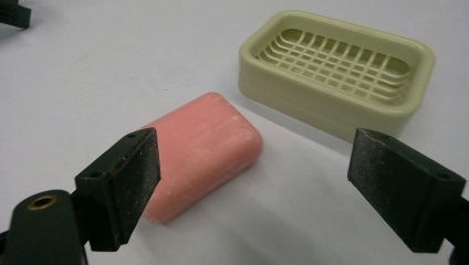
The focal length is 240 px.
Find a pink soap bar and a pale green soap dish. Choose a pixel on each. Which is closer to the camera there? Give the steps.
Pink soap bar: pixel (209, 138), depth ≈ 13.5 cm
Pale green soap dish: pixel (336, 72), depth ≈ 17.9 cm
Depths: 13.5 < 17.9
Closer to the camera: pink soap bar
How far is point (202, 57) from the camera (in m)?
0.227
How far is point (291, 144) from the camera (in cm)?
16.3
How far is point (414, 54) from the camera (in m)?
0.169
